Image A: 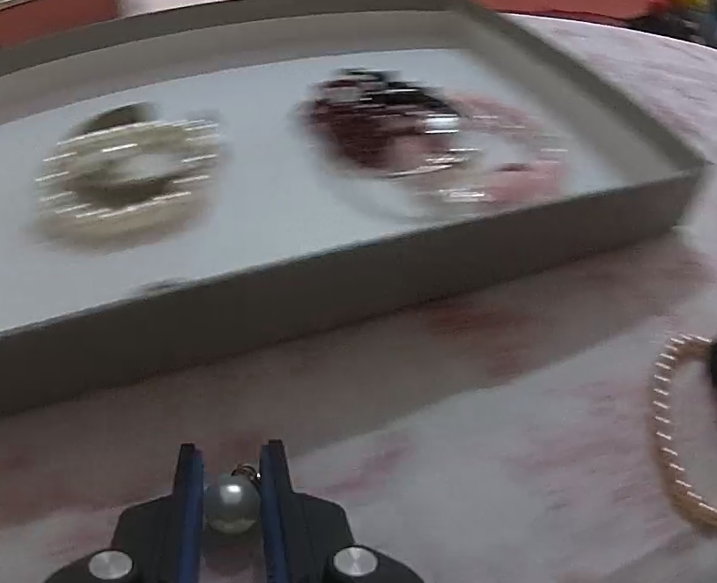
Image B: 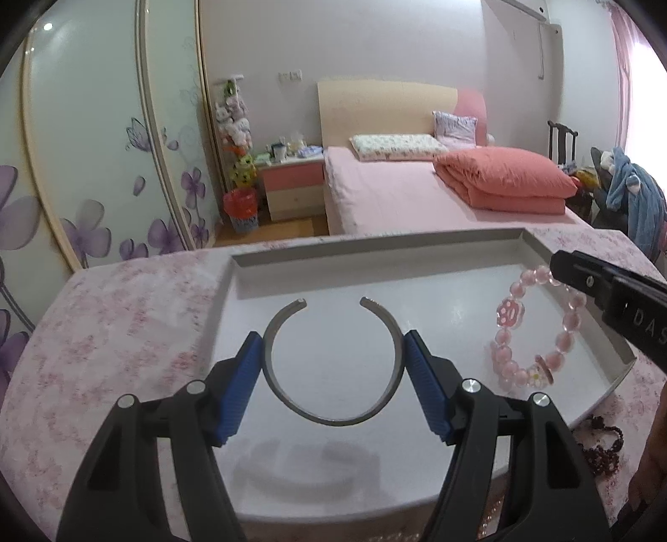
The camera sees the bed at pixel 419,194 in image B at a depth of 115.8 centimeters.
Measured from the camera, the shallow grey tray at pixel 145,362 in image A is 12.8 centimeters away.
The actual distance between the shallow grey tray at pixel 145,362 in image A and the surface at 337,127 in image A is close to 12.9 centimeters.
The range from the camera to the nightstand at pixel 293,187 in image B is 179.0 centimeters.
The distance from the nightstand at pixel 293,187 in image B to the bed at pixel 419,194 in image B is 97.4 centimeters.
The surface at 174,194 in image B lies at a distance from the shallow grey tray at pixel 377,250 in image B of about 140.8 centimeters.
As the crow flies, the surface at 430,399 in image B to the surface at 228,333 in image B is 16.2 centimeters.
